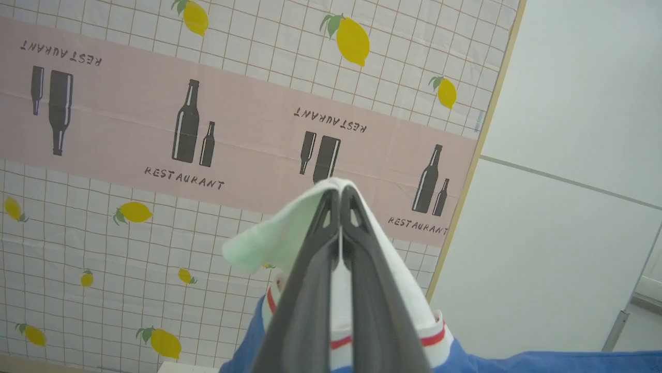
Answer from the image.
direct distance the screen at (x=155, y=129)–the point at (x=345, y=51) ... 45.7 centimetres
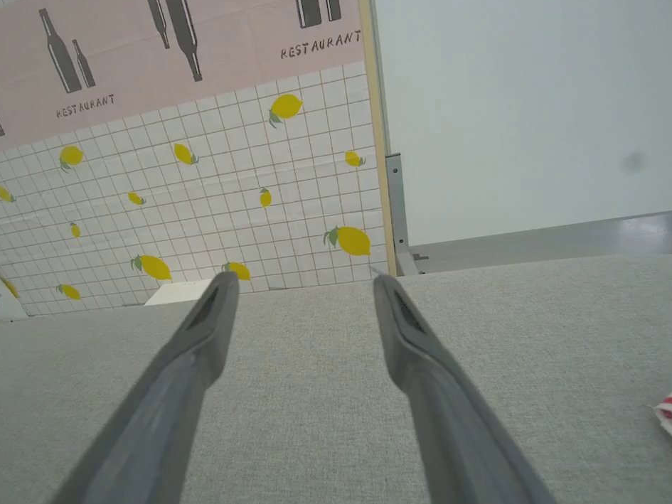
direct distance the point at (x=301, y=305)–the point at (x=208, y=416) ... 16.5 centimetres
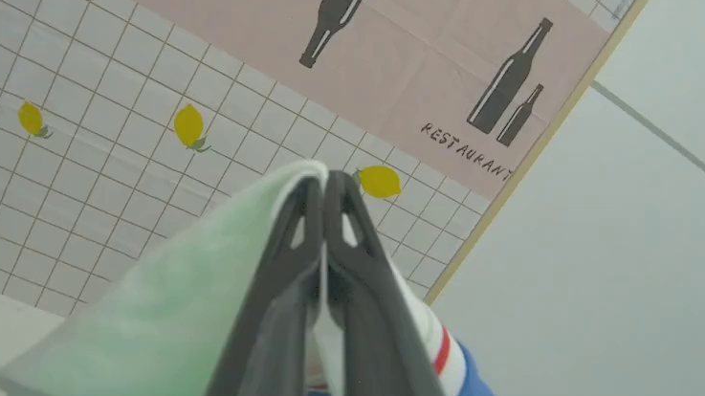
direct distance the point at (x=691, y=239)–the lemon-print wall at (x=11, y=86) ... 142.4 centimetres
